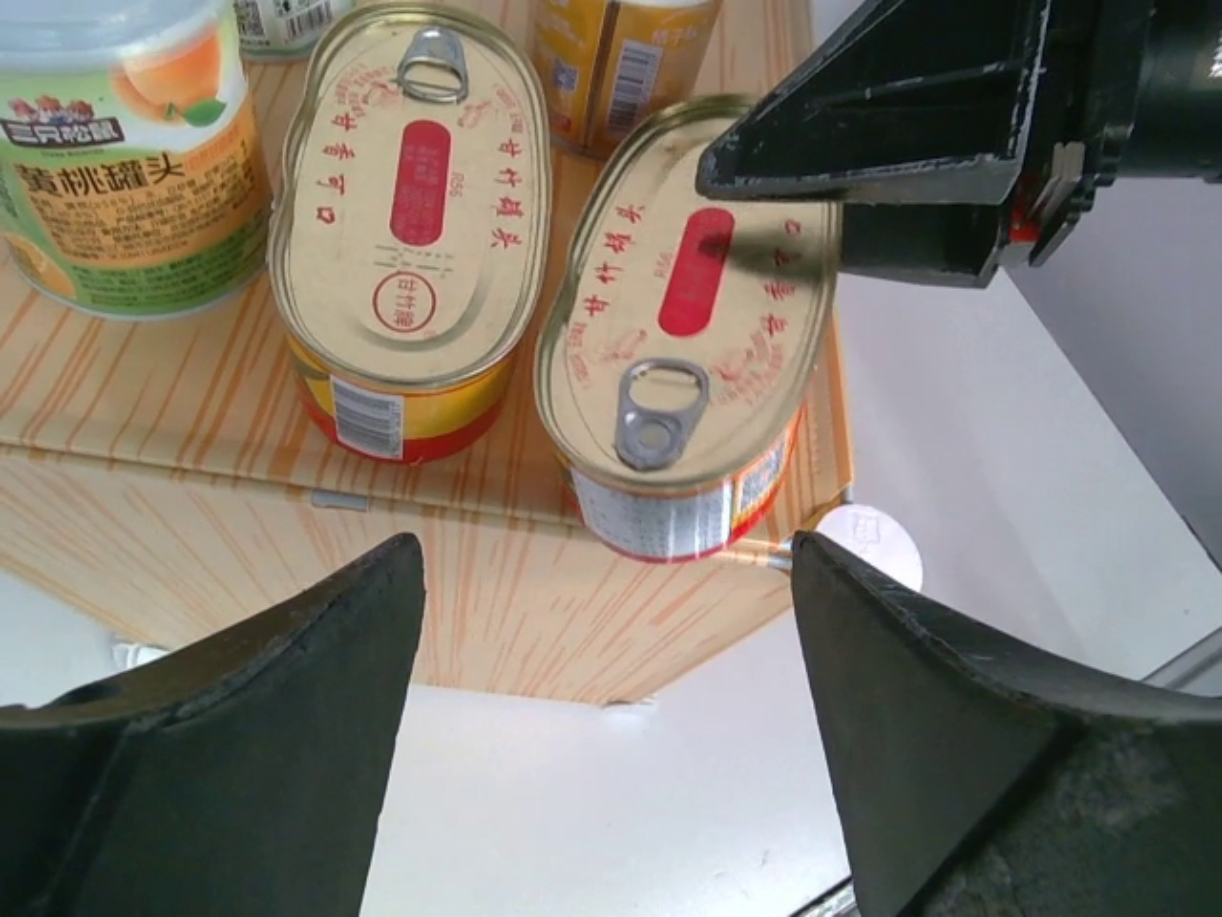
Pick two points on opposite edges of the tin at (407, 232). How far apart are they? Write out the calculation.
Real span ≈ 6.8 cm
Edges: (276, 212), (544, 253)
Span in the image = √((544 - 276)² + (253 - 212)²) = 271 px
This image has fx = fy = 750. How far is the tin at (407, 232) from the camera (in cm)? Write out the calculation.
Depth = focal length × real span / span in the image = 750 × 6.8 / 271 = 18.8 cm
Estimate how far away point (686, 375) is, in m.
0.181
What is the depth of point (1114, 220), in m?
0.706
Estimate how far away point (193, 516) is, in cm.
22.3
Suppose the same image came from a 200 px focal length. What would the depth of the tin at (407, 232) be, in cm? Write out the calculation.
Depth = focal length × real span / span in the image = 200 × 6.8 / 271 = 5.0 cm
